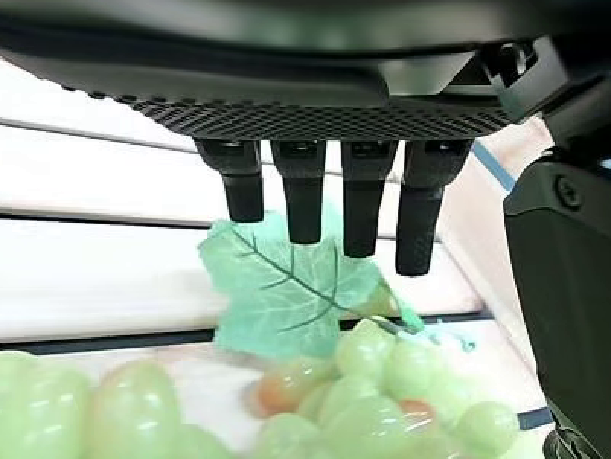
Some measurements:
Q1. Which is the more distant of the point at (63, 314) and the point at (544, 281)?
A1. The point at (63, 314) is further.

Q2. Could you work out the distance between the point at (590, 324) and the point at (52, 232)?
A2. They're about 21.2 cm apart.

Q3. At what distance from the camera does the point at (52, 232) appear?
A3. Estimated at 21.1 cm.

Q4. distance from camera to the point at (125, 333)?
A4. I'd estimate 18.9 cm.

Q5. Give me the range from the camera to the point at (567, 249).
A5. I'd say 6.6 cm.

